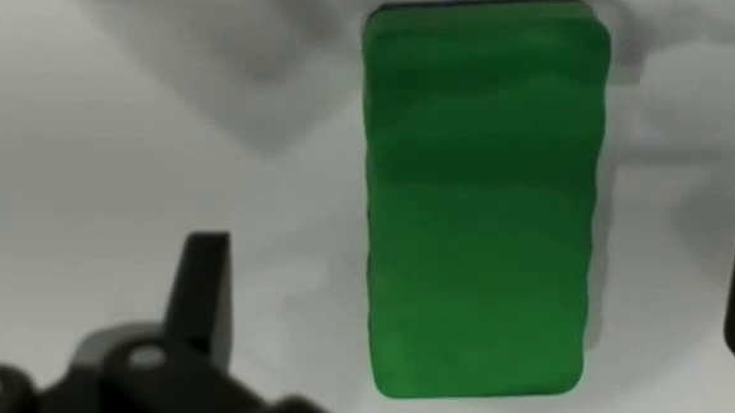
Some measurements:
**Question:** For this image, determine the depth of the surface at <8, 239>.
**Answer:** Somewhere near 24.4 cm.

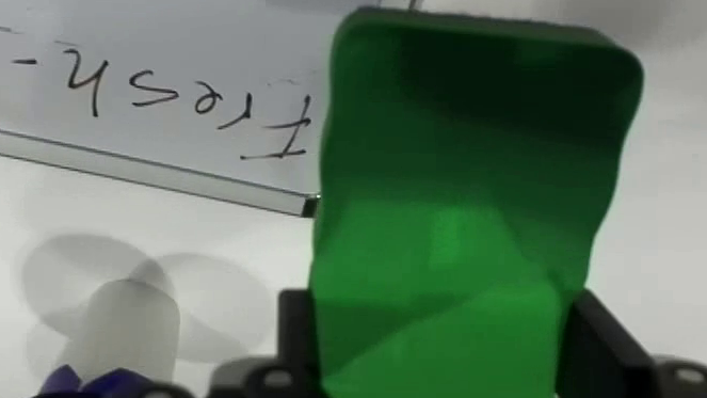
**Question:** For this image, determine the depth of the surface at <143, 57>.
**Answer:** Somewhere near 31.9 cm.

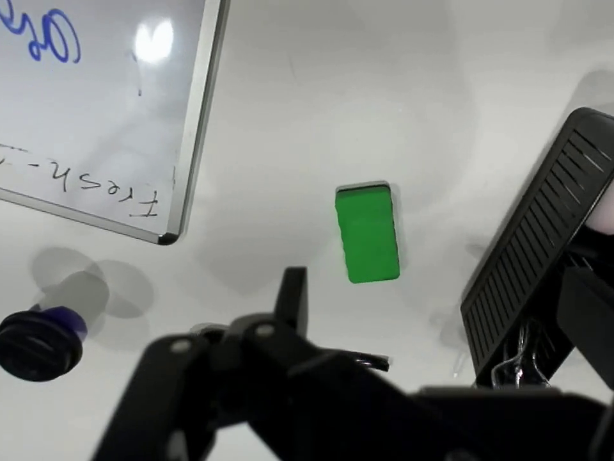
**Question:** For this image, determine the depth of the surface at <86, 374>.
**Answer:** Somewhere near 63.8 cm.

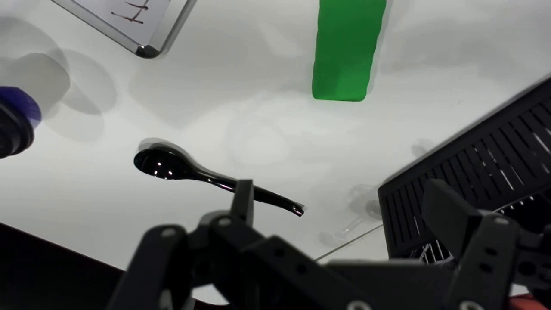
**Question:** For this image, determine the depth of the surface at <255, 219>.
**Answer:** Somewhere near 50.9 cm.

